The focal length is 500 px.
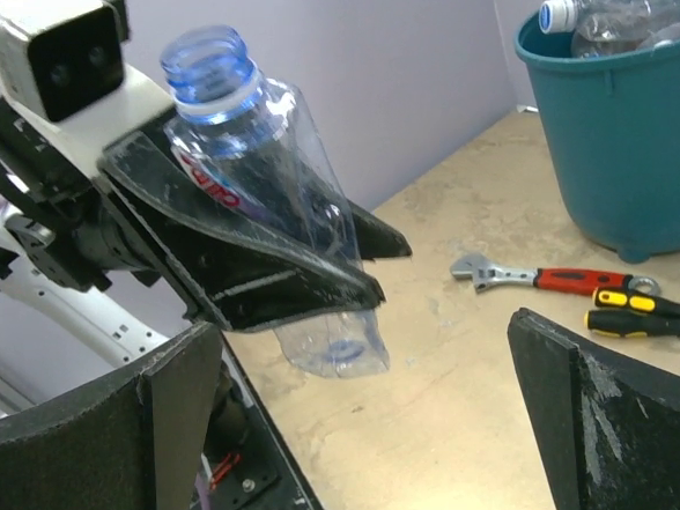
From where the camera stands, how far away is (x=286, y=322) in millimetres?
204

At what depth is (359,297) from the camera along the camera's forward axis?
20.8 centimetres

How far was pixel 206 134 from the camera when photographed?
178 mm

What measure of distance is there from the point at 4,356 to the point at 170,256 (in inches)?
24.96

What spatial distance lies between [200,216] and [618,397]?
15.9 cm

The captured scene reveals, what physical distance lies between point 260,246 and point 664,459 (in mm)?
153

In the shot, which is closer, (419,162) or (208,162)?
(208,162)

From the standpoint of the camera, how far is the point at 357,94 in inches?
33.61

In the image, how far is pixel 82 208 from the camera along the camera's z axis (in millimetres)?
264

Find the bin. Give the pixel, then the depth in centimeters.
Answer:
(655, 132), 43.7 centimeters

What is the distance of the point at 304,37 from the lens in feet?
2.56

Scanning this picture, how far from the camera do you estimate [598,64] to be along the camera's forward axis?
0.42m

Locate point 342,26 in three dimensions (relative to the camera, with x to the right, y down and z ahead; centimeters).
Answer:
(0.5, -36.8, 80.2)

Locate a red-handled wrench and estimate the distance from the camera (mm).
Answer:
[551, 279], 564 mm

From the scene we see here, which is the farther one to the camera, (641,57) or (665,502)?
(641,57)

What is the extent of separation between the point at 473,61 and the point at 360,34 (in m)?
0.25

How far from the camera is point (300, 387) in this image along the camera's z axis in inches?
25.00

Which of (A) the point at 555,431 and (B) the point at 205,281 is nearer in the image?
(A) the point at 555,431

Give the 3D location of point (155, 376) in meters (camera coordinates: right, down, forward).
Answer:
(-0.041, 0.027, 0.114)
